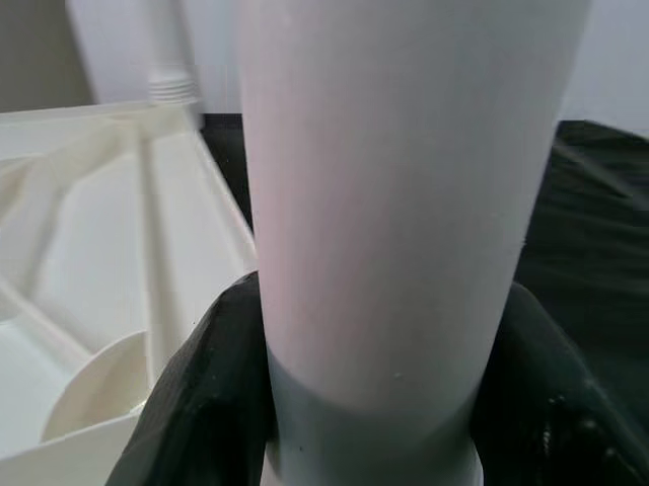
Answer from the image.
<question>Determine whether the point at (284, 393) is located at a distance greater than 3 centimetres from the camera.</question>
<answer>Yes</answer>
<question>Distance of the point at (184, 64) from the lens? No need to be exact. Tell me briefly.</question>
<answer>Roughly 44 centimetres.</answer>
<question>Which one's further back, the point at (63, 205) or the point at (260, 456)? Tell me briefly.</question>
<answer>The point at (63, 205), by depth.</answer>
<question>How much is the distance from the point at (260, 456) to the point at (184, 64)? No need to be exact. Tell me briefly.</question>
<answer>~46 centimetres</answer>
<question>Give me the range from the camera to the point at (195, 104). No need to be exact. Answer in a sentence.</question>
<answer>The camera is 46 centimetres from the point at (195, 104).</answer>
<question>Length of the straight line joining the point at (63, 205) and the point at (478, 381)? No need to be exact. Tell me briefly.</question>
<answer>Around 30 centimetres, point to point.</answer>
